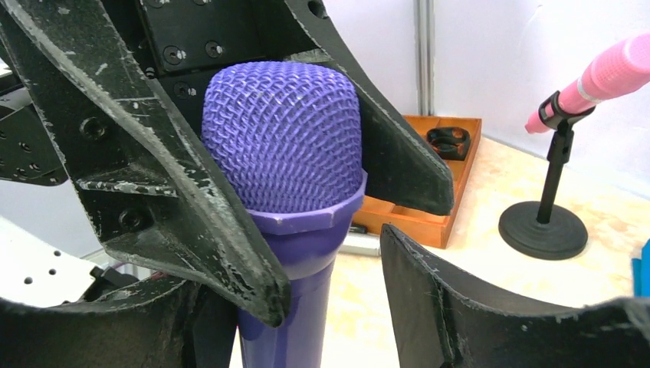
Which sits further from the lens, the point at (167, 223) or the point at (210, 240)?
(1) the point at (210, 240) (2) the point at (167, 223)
2

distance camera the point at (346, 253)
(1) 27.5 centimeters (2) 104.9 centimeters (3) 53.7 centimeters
3

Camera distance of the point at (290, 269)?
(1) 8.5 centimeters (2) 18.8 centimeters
1

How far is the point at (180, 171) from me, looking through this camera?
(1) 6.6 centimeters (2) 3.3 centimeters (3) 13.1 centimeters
1

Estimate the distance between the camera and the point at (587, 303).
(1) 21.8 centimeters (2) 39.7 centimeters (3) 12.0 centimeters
2

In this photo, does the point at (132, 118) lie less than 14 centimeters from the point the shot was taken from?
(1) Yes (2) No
1

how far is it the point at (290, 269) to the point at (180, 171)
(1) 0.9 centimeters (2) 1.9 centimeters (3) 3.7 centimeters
3

